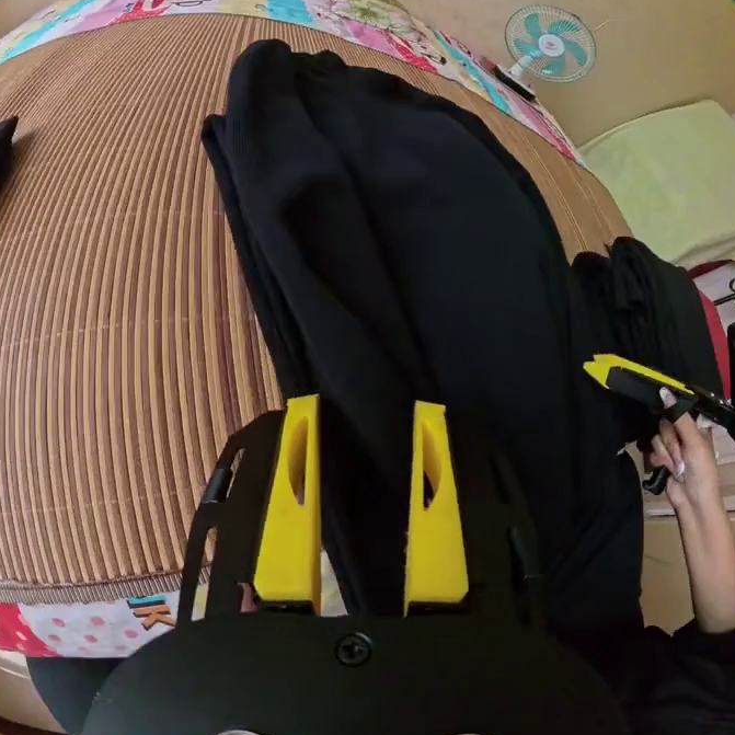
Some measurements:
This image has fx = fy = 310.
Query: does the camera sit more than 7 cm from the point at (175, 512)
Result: yes
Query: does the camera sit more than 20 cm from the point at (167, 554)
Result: no
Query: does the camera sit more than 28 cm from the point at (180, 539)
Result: no
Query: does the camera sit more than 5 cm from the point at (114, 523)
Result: yes
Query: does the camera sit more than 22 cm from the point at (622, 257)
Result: yes
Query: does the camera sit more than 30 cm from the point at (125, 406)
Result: no
